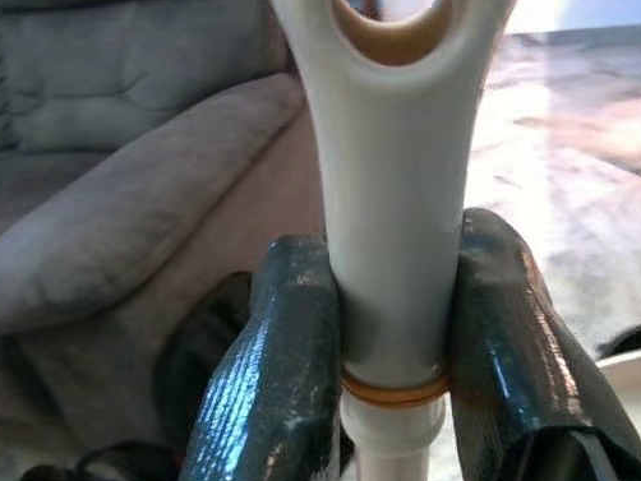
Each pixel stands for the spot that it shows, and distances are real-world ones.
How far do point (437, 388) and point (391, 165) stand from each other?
48 mm

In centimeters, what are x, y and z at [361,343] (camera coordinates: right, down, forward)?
(0.7, 1.7, 8.6)

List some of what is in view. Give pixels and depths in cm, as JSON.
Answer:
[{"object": "grey sofa", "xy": [96, 180], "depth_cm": 79.7}, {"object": "white broom handle", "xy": [395, 180], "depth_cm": 6.6}]

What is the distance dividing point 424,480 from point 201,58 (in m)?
0.972

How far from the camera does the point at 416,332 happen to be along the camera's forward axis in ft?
0.273

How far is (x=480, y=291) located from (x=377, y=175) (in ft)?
0.081

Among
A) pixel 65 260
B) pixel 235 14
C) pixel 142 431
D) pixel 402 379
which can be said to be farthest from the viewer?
pixel 235 14

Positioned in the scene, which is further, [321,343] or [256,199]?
[256,199]

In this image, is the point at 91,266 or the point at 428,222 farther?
the point at 91,266

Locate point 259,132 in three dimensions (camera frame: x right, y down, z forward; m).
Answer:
(-0.104, -0.186, 0.895)

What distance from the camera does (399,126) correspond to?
0.201 feet

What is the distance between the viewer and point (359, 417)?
9.8 centimetres

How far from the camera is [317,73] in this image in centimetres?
6.1

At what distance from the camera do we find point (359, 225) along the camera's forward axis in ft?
0.238

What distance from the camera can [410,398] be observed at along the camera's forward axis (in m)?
0.092

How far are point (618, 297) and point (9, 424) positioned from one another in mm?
1240

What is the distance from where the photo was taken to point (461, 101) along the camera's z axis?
61 millimetres

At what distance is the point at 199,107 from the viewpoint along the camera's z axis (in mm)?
927
